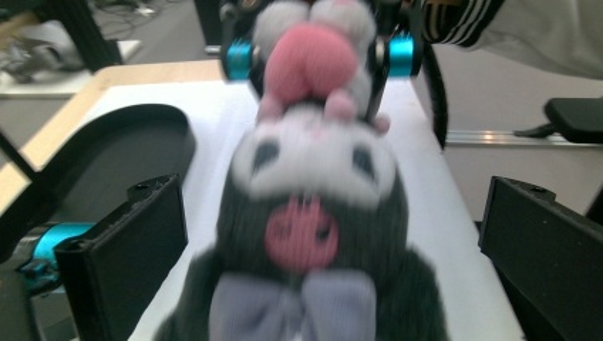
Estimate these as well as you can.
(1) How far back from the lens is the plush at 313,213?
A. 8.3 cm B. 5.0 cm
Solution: A
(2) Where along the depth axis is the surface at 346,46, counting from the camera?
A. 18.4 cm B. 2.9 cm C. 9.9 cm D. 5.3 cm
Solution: C
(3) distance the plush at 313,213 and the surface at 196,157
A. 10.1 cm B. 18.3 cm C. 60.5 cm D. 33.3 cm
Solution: D
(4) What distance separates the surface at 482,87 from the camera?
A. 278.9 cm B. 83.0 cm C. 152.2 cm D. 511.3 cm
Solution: C
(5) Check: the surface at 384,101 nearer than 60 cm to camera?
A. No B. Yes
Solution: B
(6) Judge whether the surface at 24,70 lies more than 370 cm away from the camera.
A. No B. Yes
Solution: A
